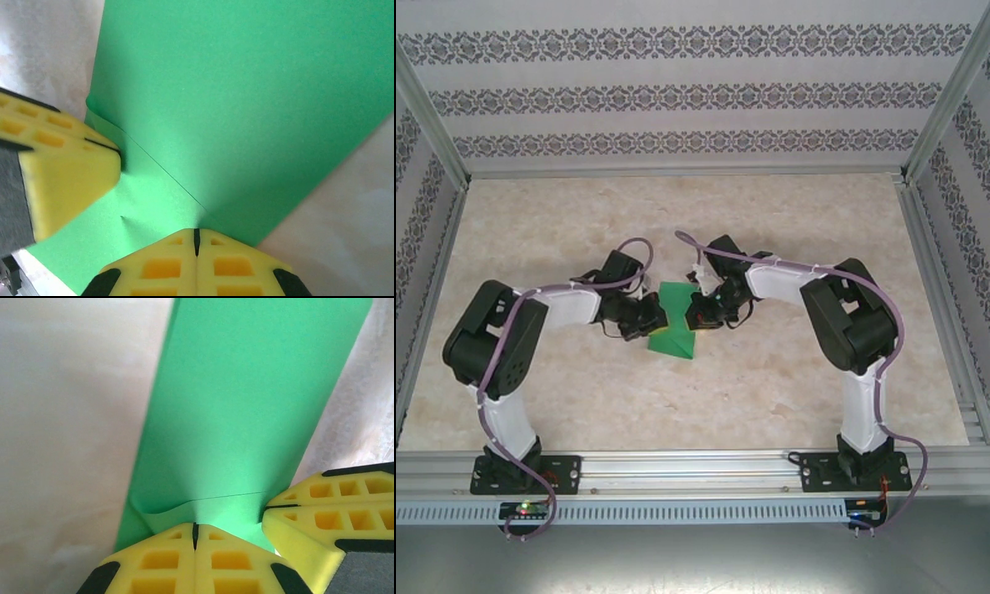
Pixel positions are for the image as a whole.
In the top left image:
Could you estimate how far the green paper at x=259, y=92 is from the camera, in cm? 6.5
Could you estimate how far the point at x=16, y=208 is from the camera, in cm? 7.8
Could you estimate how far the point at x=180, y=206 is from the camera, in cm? 9.6
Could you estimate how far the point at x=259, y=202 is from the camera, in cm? 7.4
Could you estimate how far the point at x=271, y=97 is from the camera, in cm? 6.4
